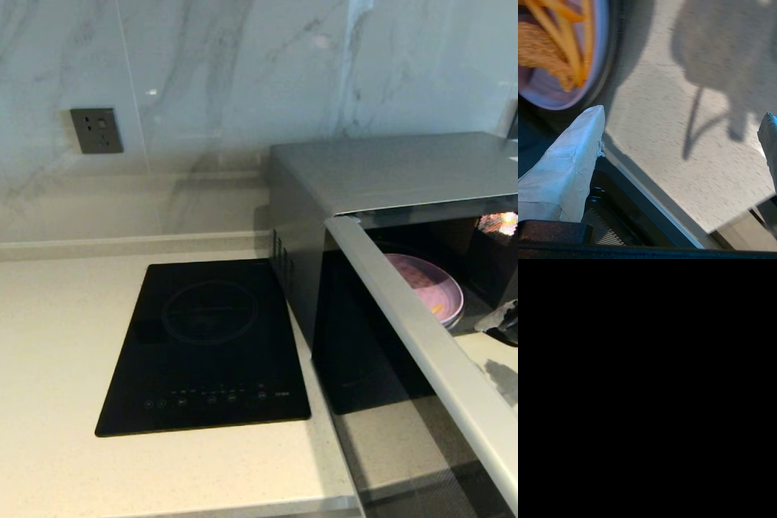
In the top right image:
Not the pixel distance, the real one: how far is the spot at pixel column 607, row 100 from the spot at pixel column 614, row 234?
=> approx. 16.3 cm
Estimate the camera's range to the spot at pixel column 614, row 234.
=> approx. 27.9 cm
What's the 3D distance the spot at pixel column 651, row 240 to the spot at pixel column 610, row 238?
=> approx. 4.9 cm
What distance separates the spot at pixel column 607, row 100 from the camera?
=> approx. 29.3 cm
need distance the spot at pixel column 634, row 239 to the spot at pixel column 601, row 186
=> approx. 7.9 cm
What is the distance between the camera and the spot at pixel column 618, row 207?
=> approx. 29.7 cm
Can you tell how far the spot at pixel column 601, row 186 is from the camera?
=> approx. 30.9 cm
